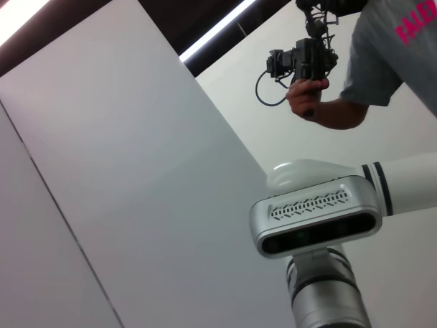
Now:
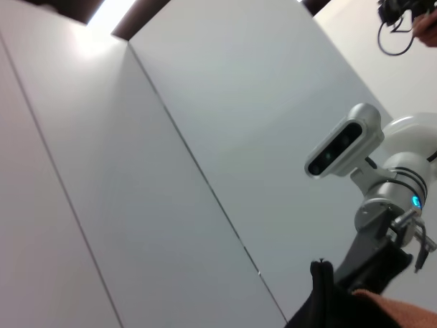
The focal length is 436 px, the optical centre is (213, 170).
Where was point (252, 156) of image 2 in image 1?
[133, 217]
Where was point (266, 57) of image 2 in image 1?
[150, 113]
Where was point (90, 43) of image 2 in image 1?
out of view
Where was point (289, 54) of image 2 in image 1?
[174, 113]
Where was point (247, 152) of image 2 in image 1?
[127, 212]
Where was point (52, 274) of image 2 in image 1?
out of view
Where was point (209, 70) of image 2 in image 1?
[87, 122]
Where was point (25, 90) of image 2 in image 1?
out of view
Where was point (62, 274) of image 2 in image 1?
out of view
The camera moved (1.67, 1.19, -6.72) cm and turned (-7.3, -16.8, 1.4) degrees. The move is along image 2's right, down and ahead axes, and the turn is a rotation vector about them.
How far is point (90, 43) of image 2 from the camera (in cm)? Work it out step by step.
In image 1: out of view, so can't triangulate
Depth by eye ≈ 101.2 cm
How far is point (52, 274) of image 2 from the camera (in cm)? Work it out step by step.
In image 1: out of view, so can't triangulate
Depth by eye ≈ 56.5 cm
